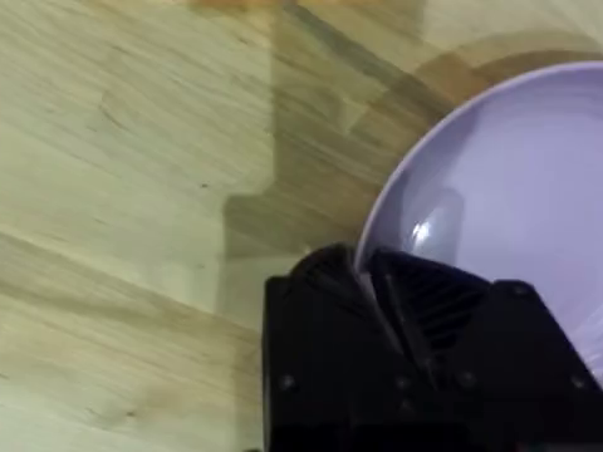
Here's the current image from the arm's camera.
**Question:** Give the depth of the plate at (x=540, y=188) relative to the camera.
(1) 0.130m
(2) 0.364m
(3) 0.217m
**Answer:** (3)

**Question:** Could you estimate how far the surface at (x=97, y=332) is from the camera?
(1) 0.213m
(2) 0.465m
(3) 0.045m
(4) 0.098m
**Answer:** (1)

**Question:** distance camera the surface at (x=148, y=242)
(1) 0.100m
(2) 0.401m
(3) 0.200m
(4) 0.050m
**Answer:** (3)

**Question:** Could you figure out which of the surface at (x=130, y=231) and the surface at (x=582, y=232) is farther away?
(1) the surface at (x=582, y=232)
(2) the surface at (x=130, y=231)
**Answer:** (1)

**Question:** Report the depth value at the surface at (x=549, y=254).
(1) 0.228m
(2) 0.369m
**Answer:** (1)

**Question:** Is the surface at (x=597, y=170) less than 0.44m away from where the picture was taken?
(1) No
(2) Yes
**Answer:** (2)

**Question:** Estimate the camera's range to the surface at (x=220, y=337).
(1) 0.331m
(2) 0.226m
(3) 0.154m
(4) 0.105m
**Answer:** (2)

